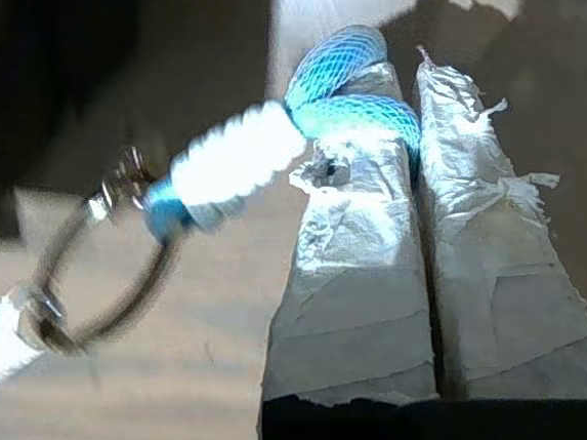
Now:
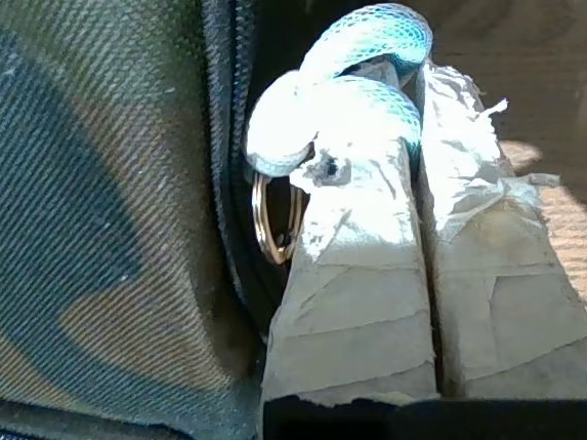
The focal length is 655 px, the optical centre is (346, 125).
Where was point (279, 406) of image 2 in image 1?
on the gripper
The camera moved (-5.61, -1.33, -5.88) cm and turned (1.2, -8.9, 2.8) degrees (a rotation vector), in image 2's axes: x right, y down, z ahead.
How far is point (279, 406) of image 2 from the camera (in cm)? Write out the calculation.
Match in image 1: it moves with the camera, so can't triangulate
Estimated depth ≈ 6.7 cm
